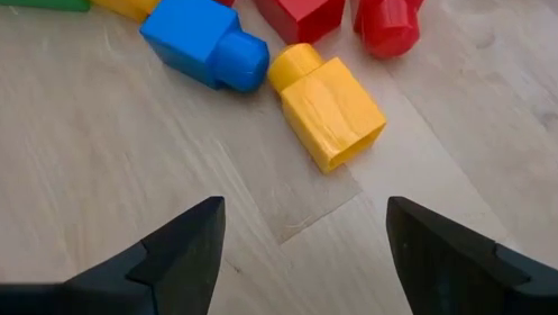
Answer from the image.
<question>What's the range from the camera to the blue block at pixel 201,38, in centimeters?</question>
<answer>roughly 16.9 cm</answer>
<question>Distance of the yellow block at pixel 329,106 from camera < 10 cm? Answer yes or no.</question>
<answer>no</answer>
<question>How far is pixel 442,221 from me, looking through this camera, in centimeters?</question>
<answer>roughly 8.8 cm</answer>
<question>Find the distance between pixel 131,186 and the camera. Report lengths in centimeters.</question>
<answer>roughly 18.6 cm</answer>
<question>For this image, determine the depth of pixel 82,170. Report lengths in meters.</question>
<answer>roughly 0.190 m</answer>
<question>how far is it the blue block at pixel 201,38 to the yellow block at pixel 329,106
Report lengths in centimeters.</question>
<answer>roughly 6.8 cm</answer>
